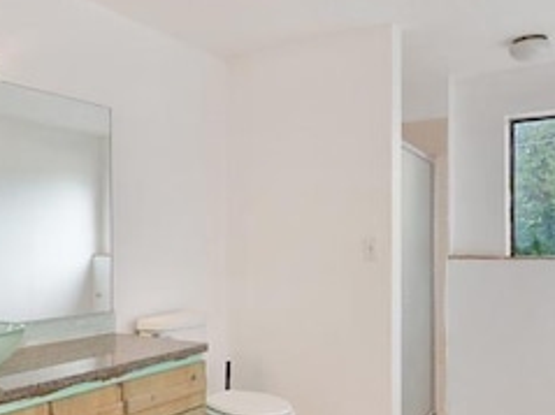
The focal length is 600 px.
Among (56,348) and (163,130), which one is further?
(163,130)

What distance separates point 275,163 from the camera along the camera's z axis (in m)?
3.48

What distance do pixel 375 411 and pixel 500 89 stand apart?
2267 mm

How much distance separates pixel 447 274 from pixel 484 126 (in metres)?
1.01

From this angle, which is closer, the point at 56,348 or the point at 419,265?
the point at 56,348

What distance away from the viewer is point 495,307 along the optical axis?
395 centimetres

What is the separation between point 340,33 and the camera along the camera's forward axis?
3298 mm

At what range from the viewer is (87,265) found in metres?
2.63

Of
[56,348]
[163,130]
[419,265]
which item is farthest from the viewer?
[419,265]

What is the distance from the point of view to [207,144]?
11.4 ft

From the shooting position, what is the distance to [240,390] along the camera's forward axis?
3276 millimetres

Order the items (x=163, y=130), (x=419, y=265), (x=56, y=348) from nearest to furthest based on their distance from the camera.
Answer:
(x=56, y=348) < (x=163, y=130) < (x=419, y=265)

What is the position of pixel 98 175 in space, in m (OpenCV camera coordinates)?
(-0.85, -0.15, 2.72)

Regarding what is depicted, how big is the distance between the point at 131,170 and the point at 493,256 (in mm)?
2439

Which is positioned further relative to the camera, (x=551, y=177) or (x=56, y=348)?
(x=551, y=177)

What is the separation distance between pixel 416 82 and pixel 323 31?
44.2 inches

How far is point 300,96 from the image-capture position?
3426mm

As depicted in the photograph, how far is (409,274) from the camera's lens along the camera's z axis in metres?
3.63

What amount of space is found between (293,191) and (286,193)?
0.15ft

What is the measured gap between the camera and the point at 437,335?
408cm

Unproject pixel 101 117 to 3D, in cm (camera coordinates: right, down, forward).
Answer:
(-85, -42, 276)

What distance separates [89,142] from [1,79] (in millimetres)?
504

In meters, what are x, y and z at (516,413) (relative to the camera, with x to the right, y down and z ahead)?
(1.45, 1.30, 3.84)
